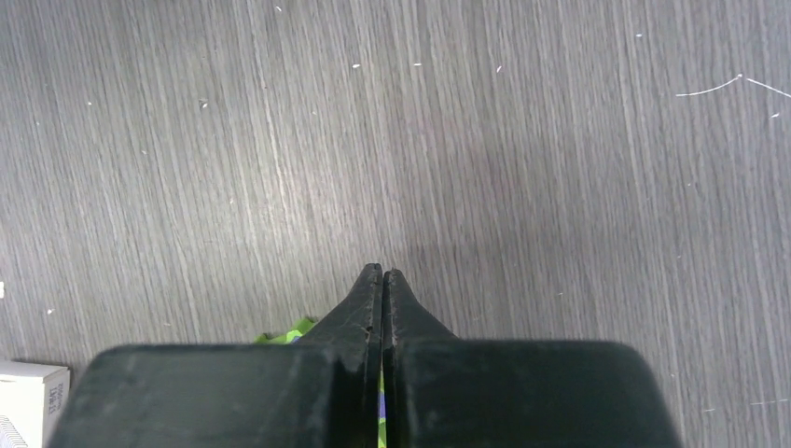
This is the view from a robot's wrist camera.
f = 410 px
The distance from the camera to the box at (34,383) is 0.175 m.
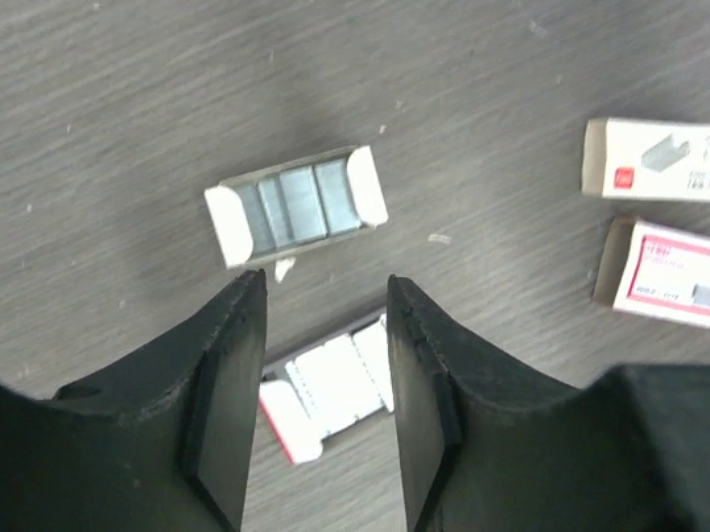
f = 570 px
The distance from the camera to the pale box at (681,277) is 0.236 m.
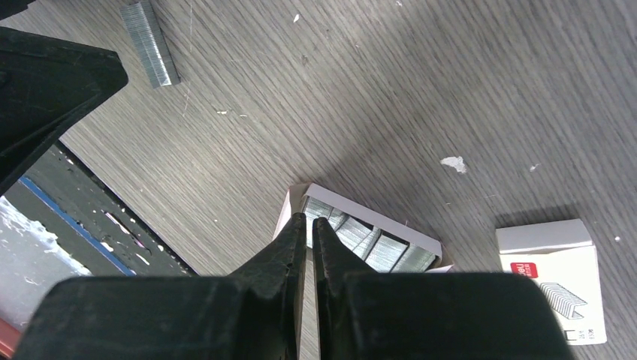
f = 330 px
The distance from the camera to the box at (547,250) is 0.119 m.
